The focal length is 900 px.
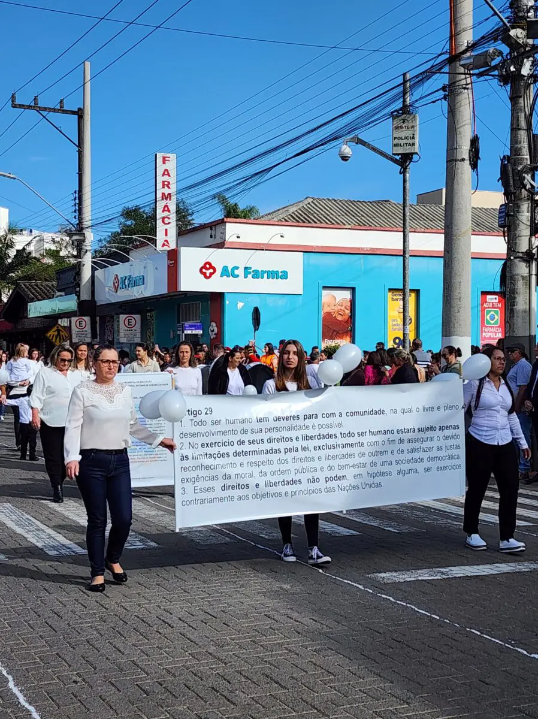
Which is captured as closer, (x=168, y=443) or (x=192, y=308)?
(x=168, y=443)

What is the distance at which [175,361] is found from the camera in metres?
12.9

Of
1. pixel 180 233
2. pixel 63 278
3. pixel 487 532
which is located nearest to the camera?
pixel 487 532

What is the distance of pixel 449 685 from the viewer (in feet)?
15.7

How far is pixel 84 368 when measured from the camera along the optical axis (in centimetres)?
1158

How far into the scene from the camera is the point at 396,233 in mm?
32750

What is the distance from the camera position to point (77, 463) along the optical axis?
6.67 meters

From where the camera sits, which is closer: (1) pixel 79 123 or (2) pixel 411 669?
(2) pixel 411 669

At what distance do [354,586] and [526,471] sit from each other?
7298mm

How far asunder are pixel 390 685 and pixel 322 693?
38 centimetres

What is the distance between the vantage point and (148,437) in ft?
22.9

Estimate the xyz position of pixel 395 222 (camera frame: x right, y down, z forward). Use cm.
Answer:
(537, -583, 3822)

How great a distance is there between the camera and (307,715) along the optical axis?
4.36 meters

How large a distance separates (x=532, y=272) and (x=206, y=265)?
53.2 ft

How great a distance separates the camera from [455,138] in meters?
14.8

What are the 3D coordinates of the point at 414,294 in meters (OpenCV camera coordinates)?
(5.30, -2.37, 32.78)

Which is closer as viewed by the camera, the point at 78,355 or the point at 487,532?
the point at 487,532

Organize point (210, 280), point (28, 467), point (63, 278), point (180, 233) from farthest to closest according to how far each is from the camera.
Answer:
point (63, 278)
point (180, 233)
point (210, 280)
point (28, 467)

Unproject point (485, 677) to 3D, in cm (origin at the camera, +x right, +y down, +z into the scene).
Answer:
(118, 174, 491)

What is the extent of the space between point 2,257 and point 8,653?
178 ft

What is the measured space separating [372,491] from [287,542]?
85 cm

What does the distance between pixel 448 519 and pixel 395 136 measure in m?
13.9

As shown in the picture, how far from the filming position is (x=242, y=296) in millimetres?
29594
